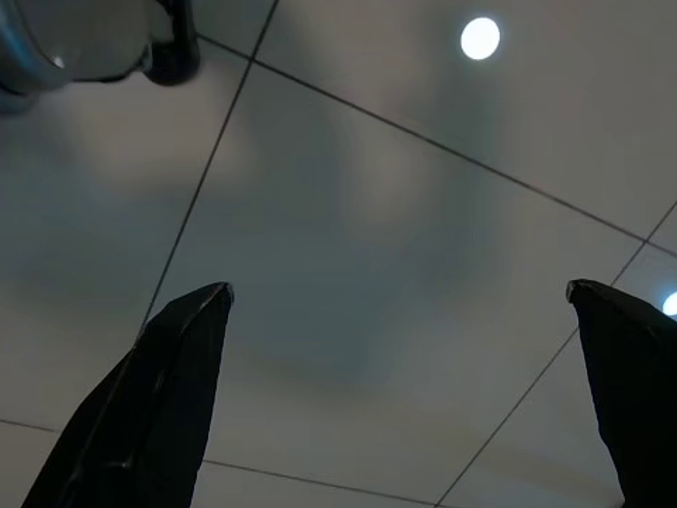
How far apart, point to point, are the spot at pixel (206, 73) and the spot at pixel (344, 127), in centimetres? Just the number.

15.6

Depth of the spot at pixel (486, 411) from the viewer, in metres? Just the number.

0.892

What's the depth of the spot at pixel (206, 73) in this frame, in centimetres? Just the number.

57.7

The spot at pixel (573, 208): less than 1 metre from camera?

yes

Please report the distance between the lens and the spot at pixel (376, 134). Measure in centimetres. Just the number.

63.4

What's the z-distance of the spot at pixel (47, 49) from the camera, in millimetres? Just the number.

220

